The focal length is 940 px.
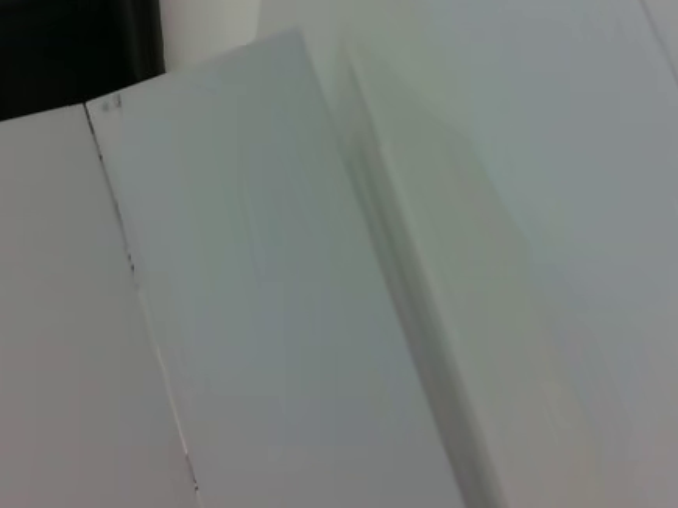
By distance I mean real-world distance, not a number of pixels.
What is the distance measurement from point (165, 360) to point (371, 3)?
53.8 cm

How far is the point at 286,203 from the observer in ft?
4.252

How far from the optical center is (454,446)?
1241 millimetres

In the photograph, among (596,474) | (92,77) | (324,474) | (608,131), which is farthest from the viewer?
(92,77)

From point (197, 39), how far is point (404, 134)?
55.26 inches

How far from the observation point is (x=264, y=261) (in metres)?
1.278

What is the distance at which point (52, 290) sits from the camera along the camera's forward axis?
1.313 meters

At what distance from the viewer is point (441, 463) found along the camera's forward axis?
3.777 ft

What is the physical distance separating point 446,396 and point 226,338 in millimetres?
297

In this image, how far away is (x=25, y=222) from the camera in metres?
1.344

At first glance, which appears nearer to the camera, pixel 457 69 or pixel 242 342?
pixel 457 69

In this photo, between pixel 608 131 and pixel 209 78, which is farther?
pixel 209 78

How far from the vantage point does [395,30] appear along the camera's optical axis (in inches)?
40.33

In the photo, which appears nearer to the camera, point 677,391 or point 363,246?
point 677,391

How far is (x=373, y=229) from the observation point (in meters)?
1.293

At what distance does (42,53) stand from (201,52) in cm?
162.9

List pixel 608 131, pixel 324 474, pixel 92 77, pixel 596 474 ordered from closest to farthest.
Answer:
pixel 608 131 < pixel 596 474 < pixel 324 474 < pixel 92 77

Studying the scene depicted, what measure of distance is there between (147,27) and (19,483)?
79.78 inches

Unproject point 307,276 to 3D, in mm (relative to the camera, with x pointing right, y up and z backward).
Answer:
(-42, -30, -1261)

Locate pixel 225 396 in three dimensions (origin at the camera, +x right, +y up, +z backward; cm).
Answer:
(-14.6, -18.3, -123.0)

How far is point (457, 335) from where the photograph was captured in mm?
1112

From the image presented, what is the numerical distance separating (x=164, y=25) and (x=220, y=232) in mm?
1800

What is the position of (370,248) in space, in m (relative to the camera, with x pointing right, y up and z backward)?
(0.042, 0.007, -1.257)
